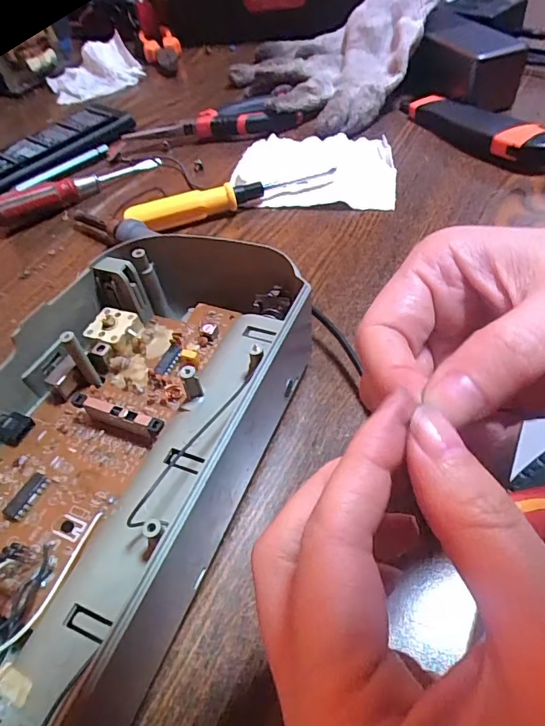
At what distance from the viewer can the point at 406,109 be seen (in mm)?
441

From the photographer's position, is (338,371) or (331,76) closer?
(338,371)

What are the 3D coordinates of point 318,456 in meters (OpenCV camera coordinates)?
(0.021, 0.044, 0.223)

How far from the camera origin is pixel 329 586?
89 mm

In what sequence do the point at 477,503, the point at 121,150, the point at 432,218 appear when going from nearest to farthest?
the point at 477,503
the point at 432,218
the point at 121,150

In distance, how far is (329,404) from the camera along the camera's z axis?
242mm

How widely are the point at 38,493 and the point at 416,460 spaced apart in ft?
0.524

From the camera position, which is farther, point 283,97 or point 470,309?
point 283,97

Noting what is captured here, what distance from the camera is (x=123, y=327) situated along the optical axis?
0.783ft

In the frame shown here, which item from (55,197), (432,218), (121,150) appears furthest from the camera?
(121,150)

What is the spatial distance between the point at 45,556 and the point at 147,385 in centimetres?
8.4

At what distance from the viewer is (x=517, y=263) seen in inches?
5.47

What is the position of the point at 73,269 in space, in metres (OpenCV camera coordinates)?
(-0.137, -0.064, 0.330)

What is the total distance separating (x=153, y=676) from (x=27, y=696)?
0.047 meters

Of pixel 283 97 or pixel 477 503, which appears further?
pixel 283 97

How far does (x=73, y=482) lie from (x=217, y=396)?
70mm

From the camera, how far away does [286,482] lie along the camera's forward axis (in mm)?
216

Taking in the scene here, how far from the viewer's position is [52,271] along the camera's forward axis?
1.093ft

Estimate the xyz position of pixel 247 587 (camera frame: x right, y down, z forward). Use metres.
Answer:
(-0.010, 0.088, 0.188)

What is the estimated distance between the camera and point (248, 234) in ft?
1.129

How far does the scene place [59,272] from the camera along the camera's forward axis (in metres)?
0.331

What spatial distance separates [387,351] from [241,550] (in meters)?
0.112

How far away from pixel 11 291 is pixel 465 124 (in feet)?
1.207
